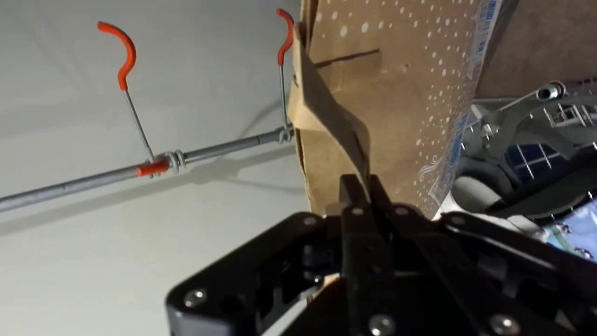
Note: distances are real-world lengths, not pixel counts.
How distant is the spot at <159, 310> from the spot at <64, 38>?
About 1.262 m.

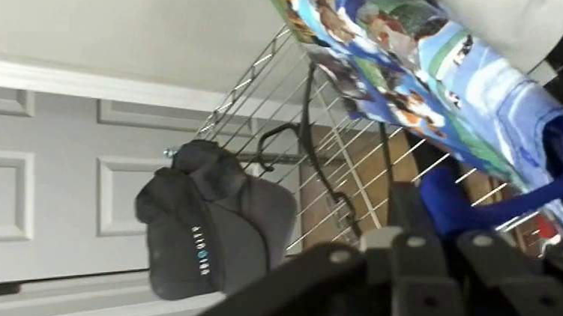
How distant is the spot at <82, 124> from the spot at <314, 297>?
About 1.665 m.

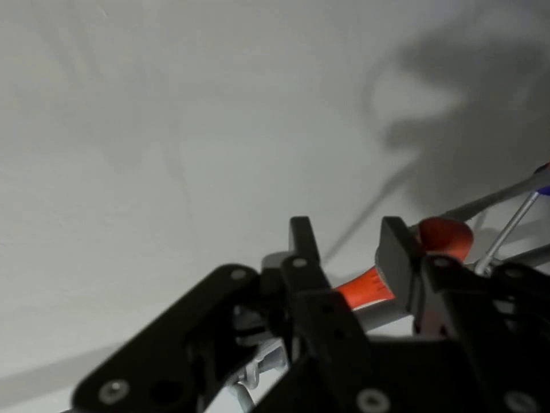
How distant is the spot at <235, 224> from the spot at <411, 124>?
About 0.404 m.

